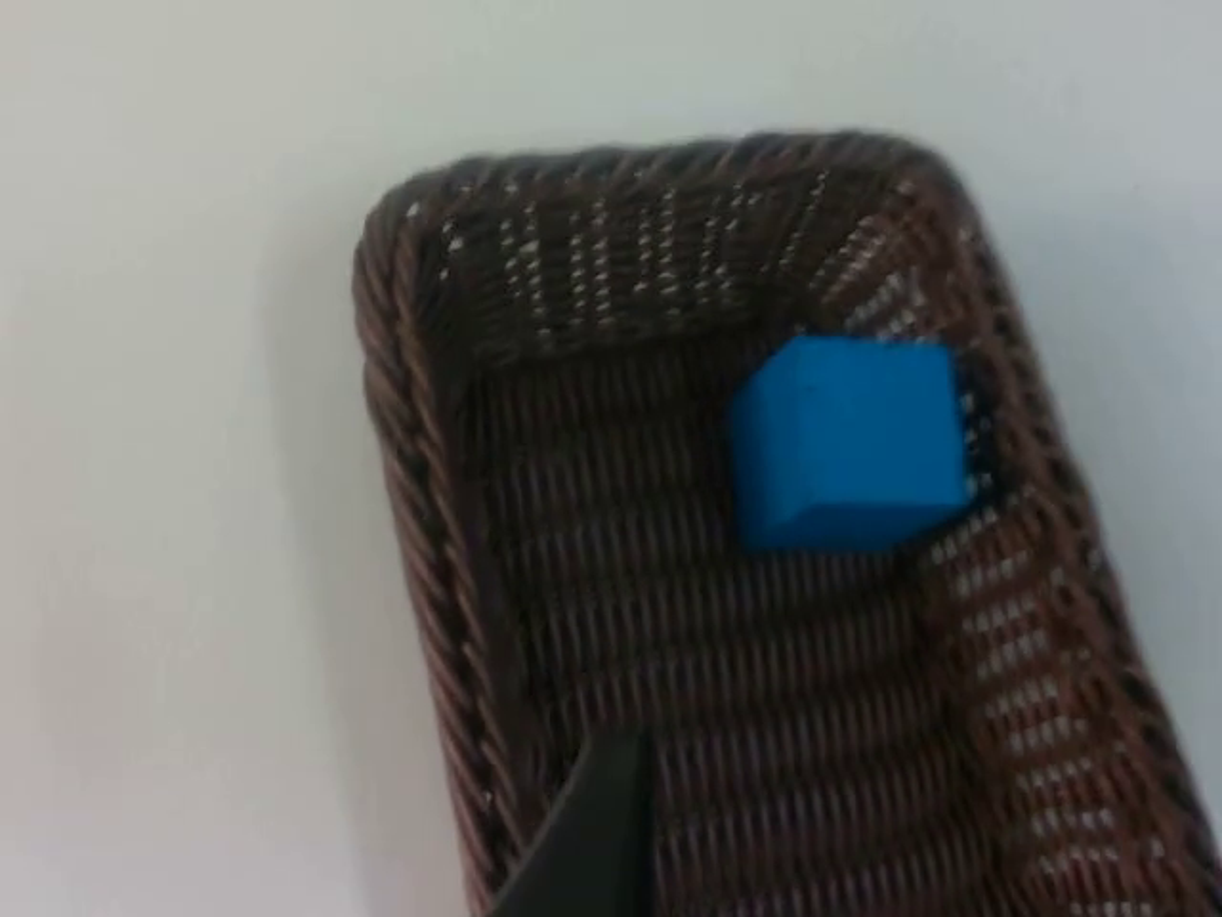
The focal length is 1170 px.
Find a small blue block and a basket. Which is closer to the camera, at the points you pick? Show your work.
Small blue block: pixel (846, 428), depth ≈ 32.7 cm
Basket: pixel (923, 726), depth ≈ 36.3 cm
Comparison: 32.7 < 36.3
Answer: small blue block
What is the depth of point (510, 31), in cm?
42.6
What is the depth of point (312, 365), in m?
0.365
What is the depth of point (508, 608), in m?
0.344
